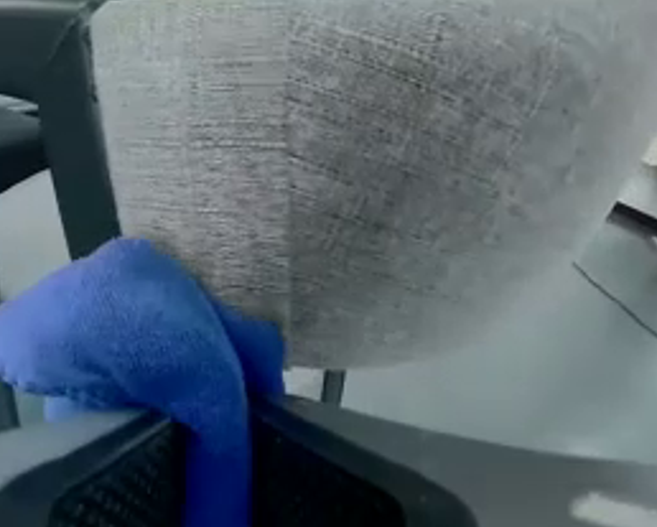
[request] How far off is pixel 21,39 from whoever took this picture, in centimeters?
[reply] It's about 8.3cm away.
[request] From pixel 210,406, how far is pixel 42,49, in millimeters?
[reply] Approximately 114mm.
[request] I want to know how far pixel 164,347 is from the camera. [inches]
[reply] I'd say 3.0in.
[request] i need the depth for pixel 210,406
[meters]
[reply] The depth is 0.081m.
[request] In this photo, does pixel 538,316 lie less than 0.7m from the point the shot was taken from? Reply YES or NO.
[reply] NO.
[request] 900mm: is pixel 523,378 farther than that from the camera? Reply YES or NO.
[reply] YES.
